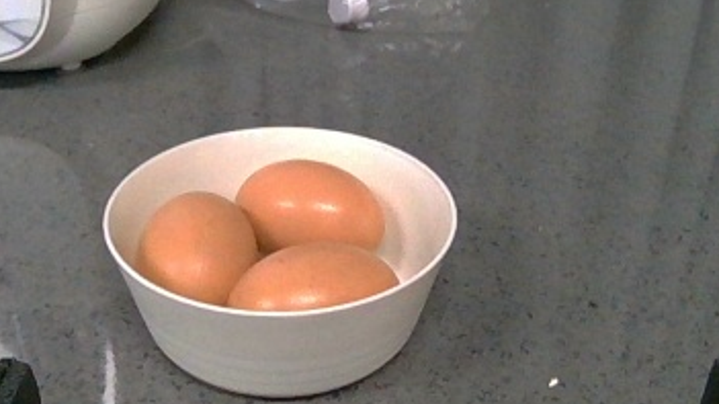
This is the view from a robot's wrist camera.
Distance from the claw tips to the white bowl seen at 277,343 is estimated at 6 inches.
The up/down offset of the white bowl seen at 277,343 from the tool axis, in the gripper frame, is 3 inches down.
